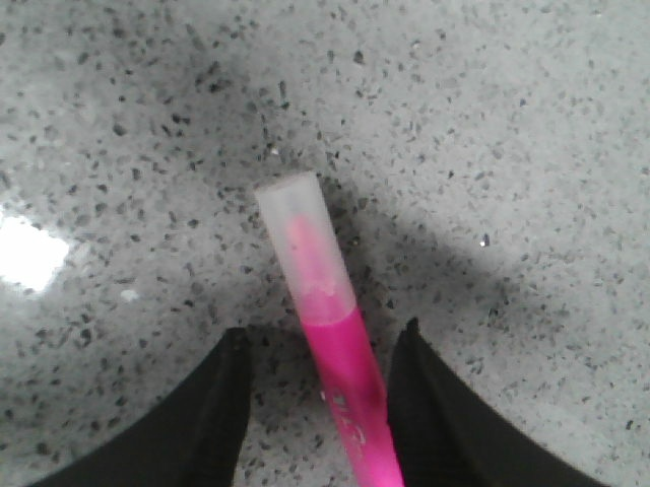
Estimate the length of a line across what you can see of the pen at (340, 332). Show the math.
Actual size ≈ 1.5 cm
Edge pixels: (309, 343), (365, 325)
Apparent size = √((365 − 309)² + (343 − 325)²) = 59 px
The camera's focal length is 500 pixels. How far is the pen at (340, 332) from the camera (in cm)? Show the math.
Depth = focal length × actual size / apparent size = 500 × 1.5 / 59 = 12.7 cm
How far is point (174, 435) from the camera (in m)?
0.071
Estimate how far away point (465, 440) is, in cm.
7.3
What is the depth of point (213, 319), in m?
0.125
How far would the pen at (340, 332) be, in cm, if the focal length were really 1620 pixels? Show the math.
Depth = focal length × actual size / apparent size = 1620 × 1.5 / 59 = 41.2 cm
